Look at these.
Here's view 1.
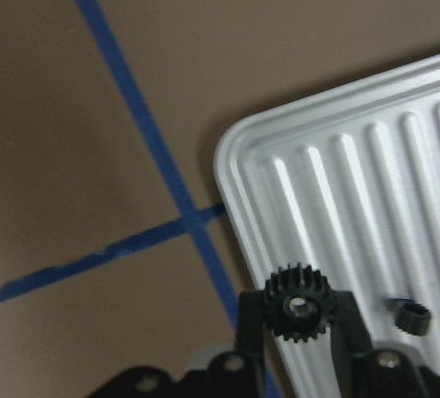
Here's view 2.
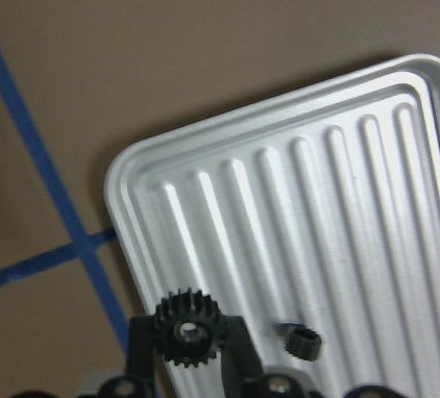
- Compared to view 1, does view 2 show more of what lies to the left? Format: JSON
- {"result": "no"}
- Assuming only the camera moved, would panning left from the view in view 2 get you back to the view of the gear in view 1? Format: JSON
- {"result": "yes"}
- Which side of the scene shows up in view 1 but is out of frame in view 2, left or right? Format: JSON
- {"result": "left"}
